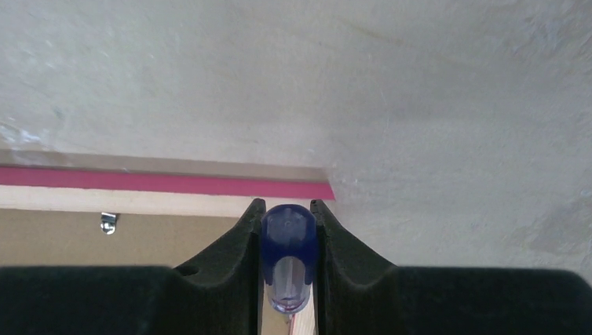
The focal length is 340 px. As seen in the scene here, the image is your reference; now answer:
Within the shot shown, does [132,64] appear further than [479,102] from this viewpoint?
No

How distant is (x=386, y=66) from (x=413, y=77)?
0.64 inches

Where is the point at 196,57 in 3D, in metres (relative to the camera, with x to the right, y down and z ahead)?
(-0.049, -0.054, 0.169)

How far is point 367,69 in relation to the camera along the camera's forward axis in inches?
7.02

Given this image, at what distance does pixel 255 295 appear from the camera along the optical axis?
106 mm

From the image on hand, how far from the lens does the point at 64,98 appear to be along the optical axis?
0.171 meters

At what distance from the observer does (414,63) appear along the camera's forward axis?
7.04 inches

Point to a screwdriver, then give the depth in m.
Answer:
(289, 239), 0.110 m

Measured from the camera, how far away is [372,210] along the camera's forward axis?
0.216m

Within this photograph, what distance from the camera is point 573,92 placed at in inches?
7.62

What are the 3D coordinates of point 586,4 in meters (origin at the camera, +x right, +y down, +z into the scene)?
(0.148, -0.083, 0.174)

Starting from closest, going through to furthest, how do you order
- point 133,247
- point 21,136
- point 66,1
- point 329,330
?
1. point 329,330
2. point 66,1
3. point 21,136
4. point 133,247

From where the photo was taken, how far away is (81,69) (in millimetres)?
166

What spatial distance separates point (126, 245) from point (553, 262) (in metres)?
0.296

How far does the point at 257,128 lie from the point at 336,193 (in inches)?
2.46

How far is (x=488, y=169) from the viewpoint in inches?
8.28

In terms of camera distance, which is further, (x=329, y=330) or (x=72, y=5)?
(x=72, y=5)

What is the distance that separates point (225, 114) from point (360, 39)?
79 millimetres
